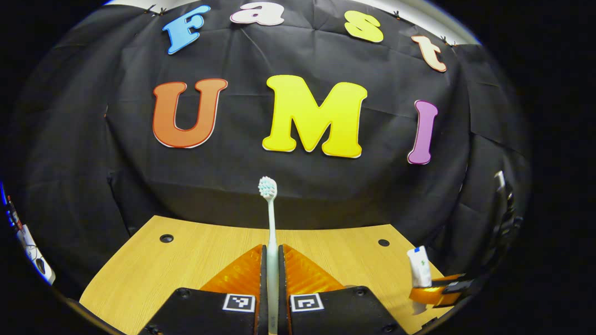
### How much is the distance from point 210,88 to point 388,206? I need it in centimeters.
88.4

### Depth reading at point 318,212? I need it in centimeters.
65.7

### Between point 210,88 and point 388,206, which is further from where the shot was taken?
point 388,206

